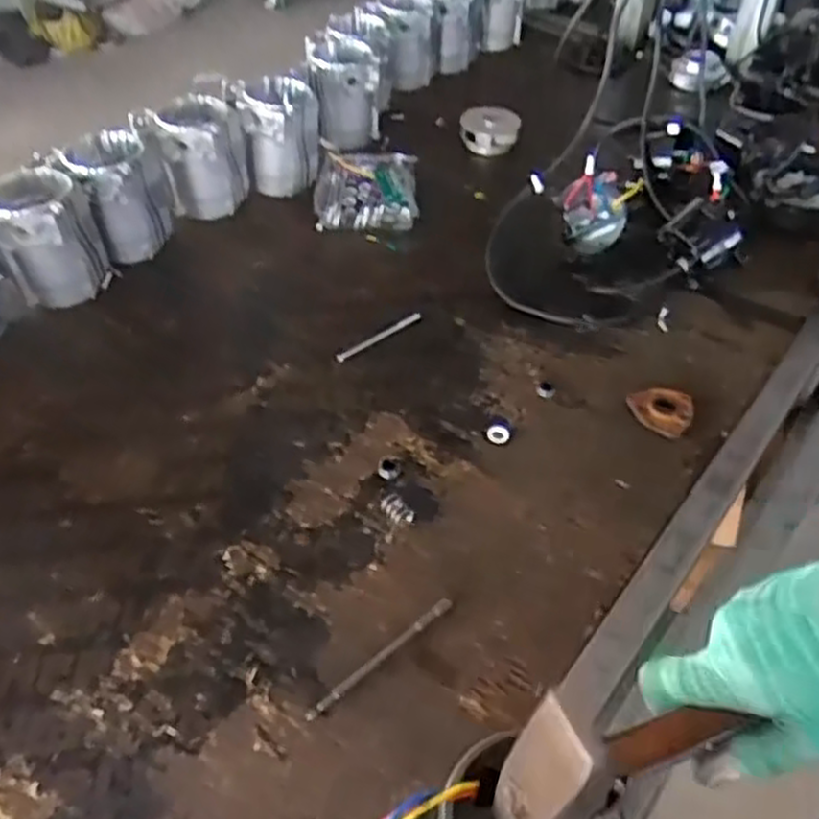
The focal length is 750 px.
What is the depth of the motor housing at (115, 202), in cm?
98.8
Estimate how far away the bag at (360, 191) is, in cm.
110.7
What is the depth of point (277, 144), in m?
1.044
